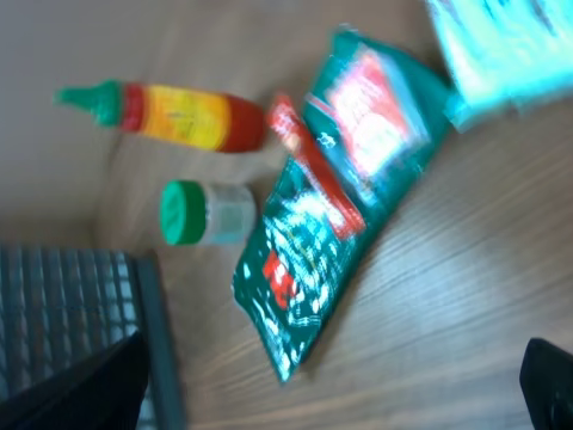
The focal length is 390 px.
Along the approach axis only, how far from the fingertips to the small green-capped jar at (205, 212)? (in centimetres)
approximately 27.1 centimetres
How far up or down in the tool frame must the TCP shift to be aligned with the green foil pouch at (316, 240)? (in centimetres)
down: 8.7 centimetres
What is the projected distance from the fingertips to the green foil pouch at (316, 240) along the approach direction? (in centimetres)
approximately 22.1 centimetres
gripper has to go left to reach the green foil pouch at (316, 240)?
yes
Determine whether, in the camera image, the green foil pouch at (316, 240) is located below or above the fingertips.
above
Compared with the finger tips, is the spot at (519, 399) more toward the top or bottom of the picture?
bottom
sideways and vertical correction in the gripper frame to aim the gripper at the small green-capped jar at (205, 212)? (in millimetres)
left: 128 millimetres, down: 83 millimetres
